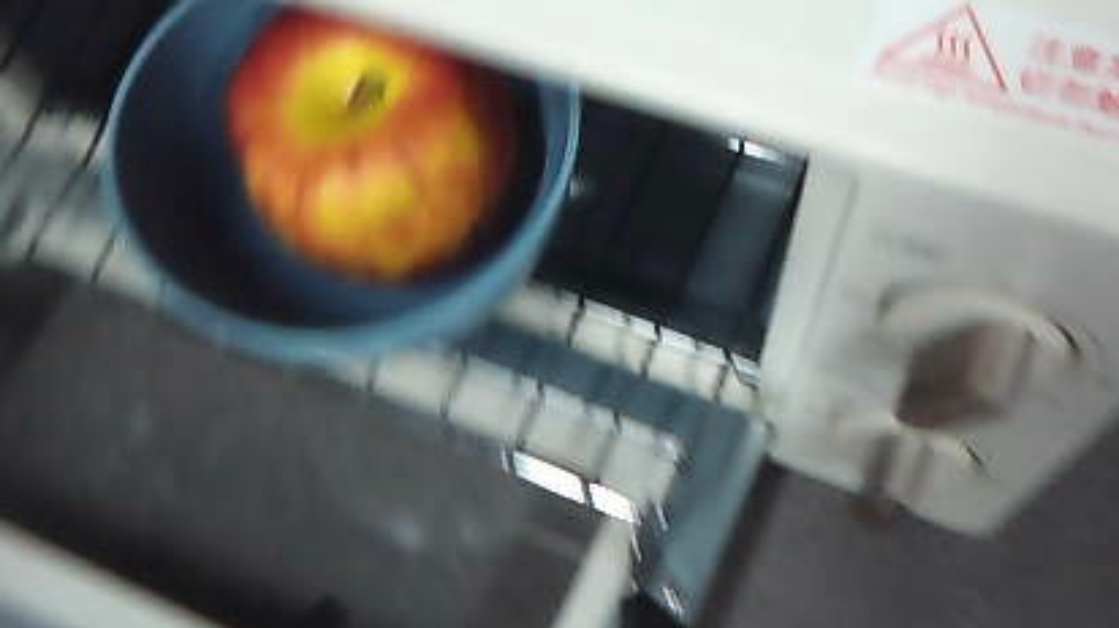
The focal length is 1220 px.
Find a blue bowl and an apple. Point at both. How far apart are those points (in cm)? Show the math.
Blue bowl: pixel (234, 281), depth ≈ 31.2 cm
Apple: pixel (376, 142), depth ≈ 27.8 cm
Difference in the image plane ≈ 4.9 cm
Depth difference = 31.2 - 27.8 = 3.4 cm
Straight-line distance = √(difference in the image plane² + depth difference²) = √(4.9² + 3.4²) = 6.0 cm
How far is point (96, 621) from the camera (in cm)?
37.8
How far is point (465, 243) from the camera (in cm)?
29.9
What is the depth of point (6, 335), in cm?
44.1
